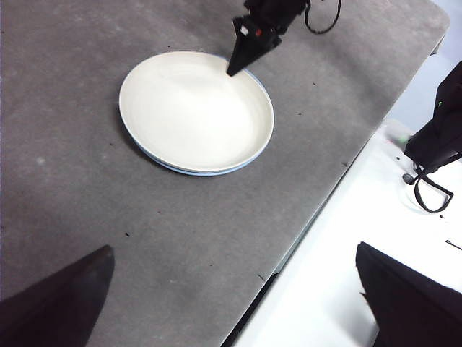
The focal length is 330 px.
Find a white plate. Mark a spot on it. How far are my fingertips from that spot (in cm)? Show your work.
Where the fingertips would meet: at (239, 252), depth ~ 12.3 cm
White plate: at (201, 121), depth ~ 45.9 cm
Forward = object depth - fingertip depth = 45.9 - 12.3 = 33.6 cm
Right of the fingertips ~ -5.1 cm
Down from the fingertips ~ -10.4 cm
Straight-line distance = sqrt(forward**2 + right**2 + down**2) = sqrt(33.6**2 + (-5.1)**2 + (-10.4)**2) = 35.5 cm
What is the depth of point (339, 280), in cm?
39.4
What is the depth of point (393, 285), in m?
0.096
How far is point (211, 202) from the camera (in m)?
0.409
